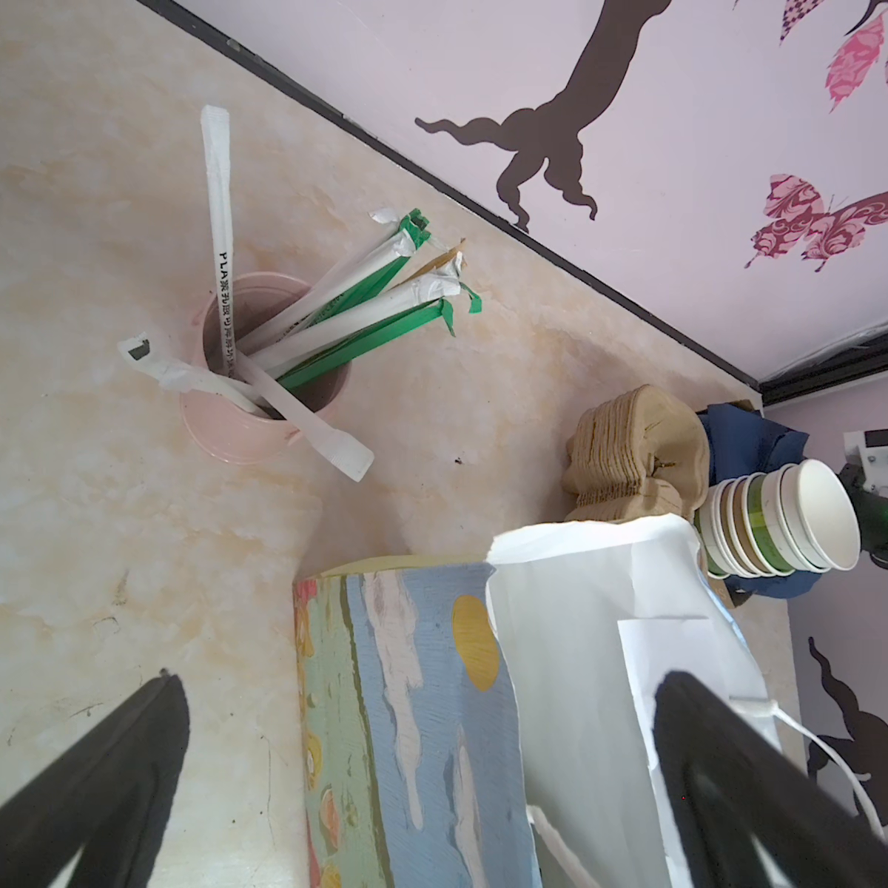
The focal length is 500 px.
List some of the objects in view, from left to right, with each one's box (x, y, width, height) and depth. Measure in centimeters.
- paper-wrapped straw: [201, 105, 35, 271]; 23.4 cm
- dark blue cloth: [699, 403, 121, 196]; 62.8 cm

